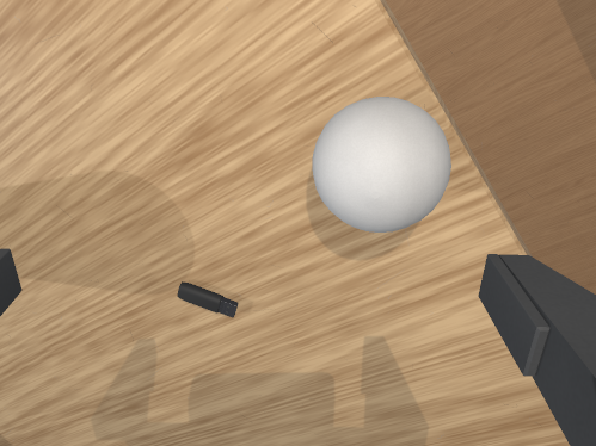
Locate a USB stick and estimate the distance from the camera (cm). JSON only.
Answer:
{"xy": [207, 299], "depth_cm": 34.2}

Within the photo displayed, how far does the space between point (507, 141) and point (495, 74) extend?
0.121 meters

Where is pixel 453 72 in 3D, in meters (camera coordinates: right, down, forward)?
(0.260, -0.254, 0.807)

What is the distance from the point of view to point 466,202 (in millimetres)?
275

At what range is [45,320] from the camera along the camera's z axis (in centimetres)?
40.4

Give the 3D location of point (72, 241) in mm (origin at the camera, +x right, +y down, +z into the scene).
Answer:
(-167, 14, 353)

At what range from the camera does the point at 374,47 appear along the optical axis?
243 millimetres

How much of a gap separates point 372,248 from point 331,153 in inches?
4.04

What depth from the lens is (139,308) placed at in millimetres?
373

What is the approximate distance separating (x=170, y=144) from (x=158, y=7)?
0.262 feet

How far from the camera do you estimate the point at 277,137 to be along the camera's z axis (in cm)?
27.9

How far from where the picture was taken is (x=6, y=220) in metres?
0.356

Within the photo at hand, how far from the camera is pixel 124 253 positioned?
0.348 metres

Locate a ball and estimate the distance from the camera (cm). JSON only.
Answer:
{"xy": [381, 163], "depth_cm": 20.6}

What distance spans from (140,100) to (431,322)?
232mm

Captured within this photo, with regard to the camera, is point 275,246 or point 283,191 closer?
point 283,191

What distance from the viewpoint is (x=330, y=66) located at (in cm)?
25.3
